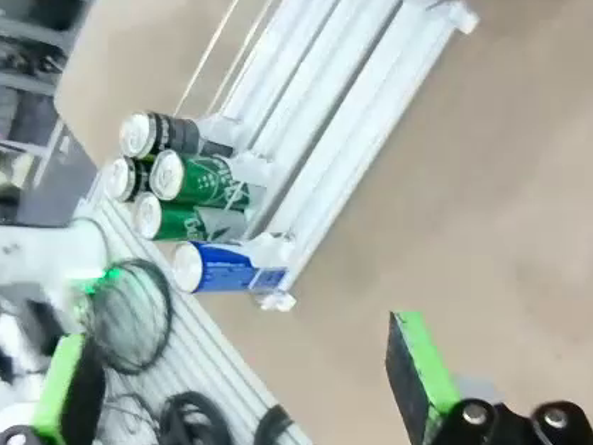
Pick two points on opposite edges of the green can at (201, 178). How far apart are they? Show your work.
Actual span ≈ 4.9 cm
Edge pixels: (198, 204), (204, 157)
Span in the image = sqrt((204 - 198)^2 + (204 - 157)^2) = 47 px
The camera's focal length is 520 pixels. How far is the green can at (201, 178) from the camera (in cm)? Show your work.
Depth = focal length * actual span / span in the image = 520 * 4.9 / 47 = 54.2 cm
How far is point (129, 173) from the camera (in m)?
0.557
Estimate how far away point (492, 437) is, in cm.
9.1
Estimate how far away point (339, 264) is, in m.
0.545
